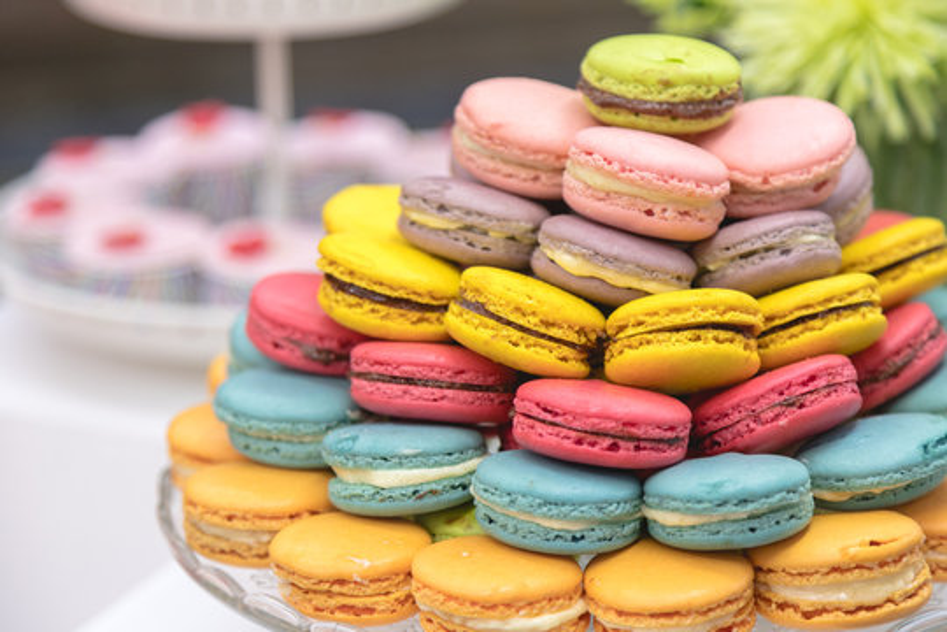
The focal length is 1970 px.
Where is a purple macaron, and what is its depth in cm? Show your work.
Pixel: (607, 262)
Edge pixels: (535, 250), (693, 276)
Size in pixels = sqrt((693 - 535)**2 + (276 - 250)**2) = 160 px
True size ~ 4.4 cm
Depth = focal length * true size / size in pixels = 1970 * 4.4 / 160 = 54.2 cm
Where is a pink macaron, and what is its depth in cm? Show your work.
Pixel: (600, 423)
Edge pixels: (514, 411), (686, 434)
Size in pixels = sqrt((686 - 514)**2 + (434 - 411)**2) = 174 px
True size ~ 4.6 cm
Depth = focal length * true size / size in pixels = 1970 * 4.6 / 174 = 52.1 cm
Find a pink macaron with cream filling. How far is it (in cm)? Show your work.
Pixel: (646, 183)
Edge pixels: (567, 164), (723, 204)
Size in pixels = sqrt((723 - 567)**2 + (204 - 164)**2) = 161 px
True size ~ 4.4 cm
Depth = focal length * true size / size in pixels = 1970 * 4.4 / 161 = 53.8 cm
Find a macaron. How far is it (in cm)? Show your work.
Pixel: (556, 504)
Edge pixels: (472, 490), (639, 518)
Size in pixels = sqrt((639 - 472)**2 + (518 - 490)**2) = 169 px
True size ~ 4.5 cm
Depth = focal length * true size / size in pixels = 1970 * 4.5 / 169 = 52.5 cm
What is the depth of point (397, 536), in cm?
55.0
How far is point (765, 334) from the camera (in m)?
0.55
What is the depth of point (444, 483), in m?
0.55
